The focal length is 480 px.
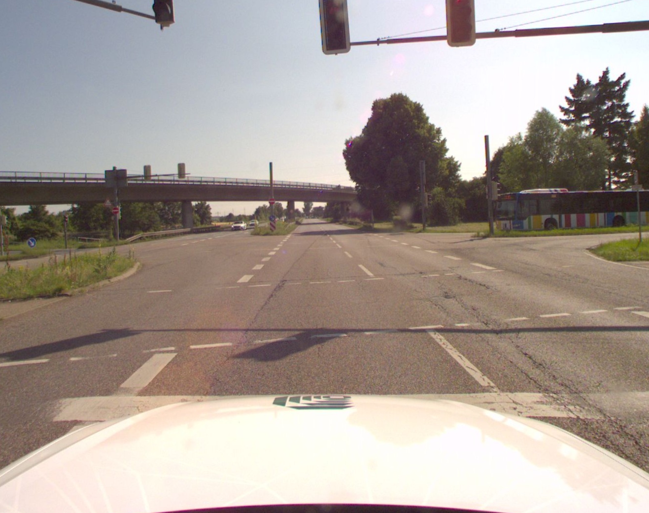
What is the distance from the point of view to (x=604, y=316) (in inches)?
282

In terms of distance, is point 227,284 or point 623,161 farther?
point 623,161

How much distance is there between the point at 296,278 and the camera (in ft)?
39.6

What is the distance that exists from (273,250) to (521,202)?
61.8 feet

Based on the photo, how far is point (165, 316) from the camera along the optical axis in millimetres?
7561

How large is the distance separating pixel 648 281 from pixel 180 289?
993cm

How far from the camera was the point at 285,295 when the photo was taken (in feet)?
31.0

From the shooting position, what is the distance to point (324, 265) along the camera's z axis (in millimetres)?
14967

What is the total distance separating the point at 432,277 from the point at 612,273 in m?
4.24

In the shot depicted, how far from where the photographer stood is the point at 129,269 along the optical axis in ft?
46.2

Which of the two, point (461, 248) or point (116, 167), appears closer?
point (461, 248)

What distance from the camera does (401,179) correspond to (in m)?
49.6

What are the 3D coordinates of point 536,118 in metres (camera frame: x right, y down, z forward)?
(20.86, -13.47, 47.05)

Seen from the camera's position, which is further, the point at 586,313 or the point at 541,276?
the point at 541,276

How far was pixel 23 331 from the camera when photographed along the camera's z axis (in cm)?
666

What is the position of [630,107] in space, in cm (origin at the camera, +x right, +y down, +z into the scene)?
(3776, -1825, 5950)

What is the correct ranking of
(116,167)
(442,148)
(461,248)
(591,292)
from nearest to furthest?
(591,292) < (461,248) < (116,167) < (442,148)

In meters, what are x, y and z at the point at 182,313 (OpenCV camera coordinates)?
(-2.34, 0.91, 7.84)

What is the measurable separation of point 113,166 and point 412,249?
3025 centimetres

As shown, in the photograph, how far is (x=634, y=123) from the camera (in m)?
56.6

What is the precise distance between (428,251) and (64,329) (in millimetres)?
15687

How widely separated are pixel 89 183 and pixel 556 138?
164ft

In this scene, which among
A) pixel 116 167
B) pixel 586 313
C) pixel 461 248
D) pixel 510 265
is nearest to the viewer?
pixel 586 313
